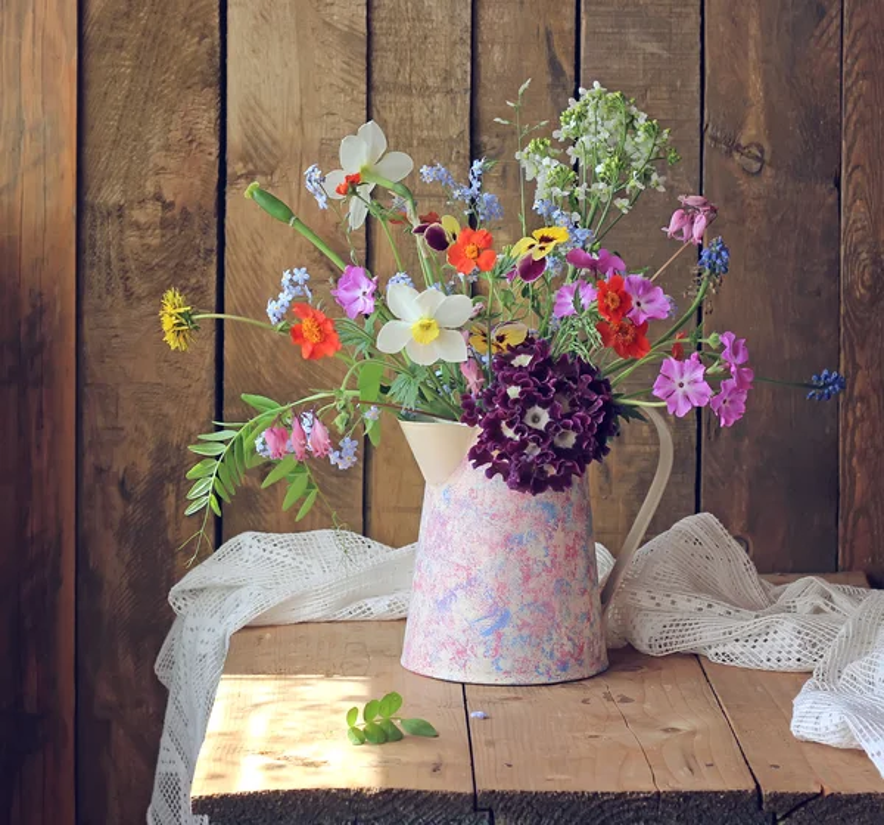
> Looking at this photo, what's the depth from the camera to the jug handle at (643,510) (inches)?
The jug handle at (643,510) sits about 58.8 in away.
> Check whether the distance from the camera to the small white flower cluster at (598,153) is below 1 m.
no
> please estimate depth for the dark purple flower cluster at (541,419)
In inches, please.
I'd estimate 55.0 in.
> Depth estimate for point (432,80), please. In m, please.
It's about 1.803 m away.
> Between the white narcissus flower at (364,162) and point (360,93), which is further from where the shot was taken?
Point (360,93), by depth.
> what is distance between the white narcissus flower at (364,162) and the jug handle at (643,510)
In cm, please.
Approximately 35.1 cm.
